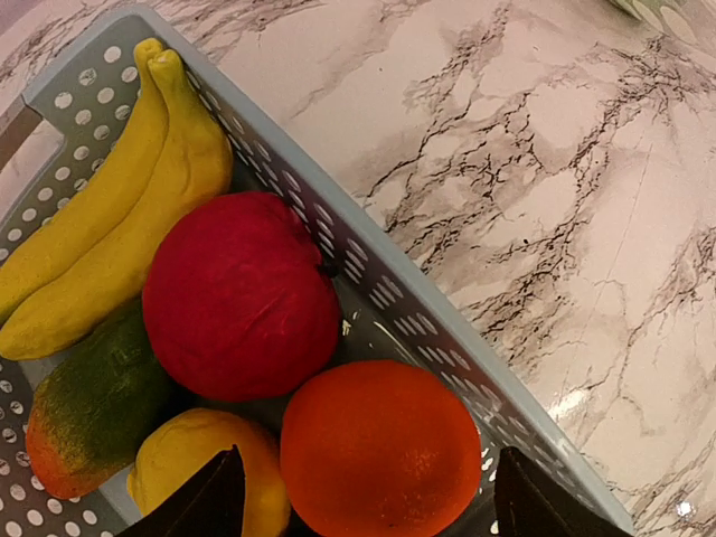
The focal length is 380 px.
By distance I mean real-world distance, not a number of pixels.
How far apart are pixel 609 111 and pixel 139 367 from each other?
29.9cm

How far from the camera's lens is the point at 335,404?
0.112 metres

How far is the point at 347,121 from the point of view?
0.626 ft

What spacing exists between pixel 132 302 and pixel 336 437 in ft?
0.342

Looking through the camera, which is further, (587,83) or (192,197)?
(587,83)

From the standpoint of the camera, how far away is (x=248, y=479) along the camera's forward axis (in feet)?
0.387

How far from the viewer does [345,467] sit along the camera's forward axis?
10.4 centimetres

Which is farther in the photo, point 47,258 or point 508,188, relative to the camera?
point 508,188

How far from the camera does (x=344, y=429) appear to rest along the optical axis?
108mm

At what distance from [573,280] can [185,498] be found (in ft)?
0.649

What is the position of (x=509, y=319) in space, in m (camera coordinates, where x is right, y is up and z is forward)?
(0.073, -0.022, 0.180)

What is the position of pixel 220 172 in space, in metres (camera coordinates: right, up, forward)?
(-0.057, 0.041, 0.139)

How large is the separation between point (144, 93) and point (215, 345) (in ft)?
0.347

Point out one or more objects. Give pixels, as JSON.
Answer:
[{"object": "fruit-filled basket", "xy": [392, 302]}]

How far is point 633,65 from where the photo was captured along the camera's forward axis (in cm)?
20.7

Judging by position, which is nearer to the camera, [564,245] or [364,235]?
[364,235]

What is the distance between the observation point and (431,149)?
0.624 ft

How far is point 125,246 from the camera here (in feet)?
0.467
